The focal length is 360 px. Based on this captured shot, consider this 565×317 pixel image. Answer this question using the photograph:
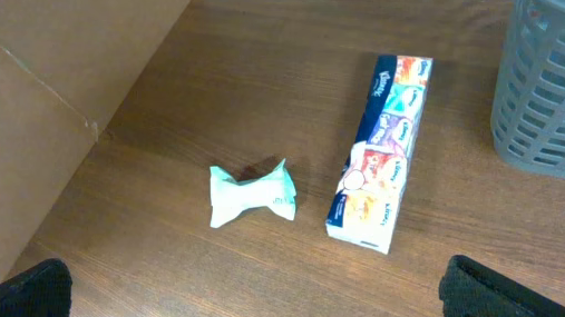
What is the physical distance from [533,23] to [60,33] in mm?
592

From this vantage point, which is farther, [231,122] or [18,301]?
[231,122]

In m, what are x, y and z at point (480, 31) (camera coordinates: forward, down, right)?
(0.565, -0.197, 0.306)

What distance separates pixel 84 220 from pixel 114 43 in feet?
1.019

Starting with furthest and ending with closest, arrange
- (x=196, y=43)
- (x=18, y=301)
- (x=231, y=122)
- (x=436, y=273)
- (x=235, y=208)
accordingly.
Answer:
(x=196, y=43) → (x=231, y=122) → (x=235, y=208) → (x=436, y=273) → (x=18, y=301)

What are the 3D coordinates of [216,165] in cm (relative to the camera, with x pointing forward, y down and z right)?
(55.7, 1.0, -10.2)

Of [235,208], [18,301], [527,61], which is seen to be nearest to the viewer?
[18,301]

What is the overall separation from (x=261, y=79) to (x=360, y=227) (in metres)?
0.325

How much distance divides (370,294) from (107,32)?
0.582 m

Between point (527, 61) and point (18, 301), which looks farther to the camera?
point (527, 61)

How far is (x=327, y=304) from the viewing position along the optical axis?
42.9 cm

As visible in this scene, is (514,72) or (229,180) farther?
(229,180)

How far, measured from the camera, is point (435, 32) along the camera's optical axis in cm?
58.5

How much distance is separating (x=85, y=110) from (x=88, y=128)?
0.110 feet

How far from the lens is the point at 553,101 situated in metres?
0.317

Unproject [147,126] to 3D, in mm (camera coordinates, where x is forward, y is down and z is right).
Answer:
(629, -57, -239)

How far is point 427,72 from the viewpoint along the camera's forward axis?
484 millimetres

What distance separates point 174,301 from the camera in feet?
1.543

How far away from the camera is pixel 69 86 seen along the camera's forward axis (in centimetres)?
56.7

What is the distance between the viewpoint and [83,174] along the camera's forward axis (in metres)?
0.611

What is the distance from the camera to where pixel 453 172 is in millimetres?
470

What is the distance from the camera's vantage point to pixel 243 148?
22.06 inches

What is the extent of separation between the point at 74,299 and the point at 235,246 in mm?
248
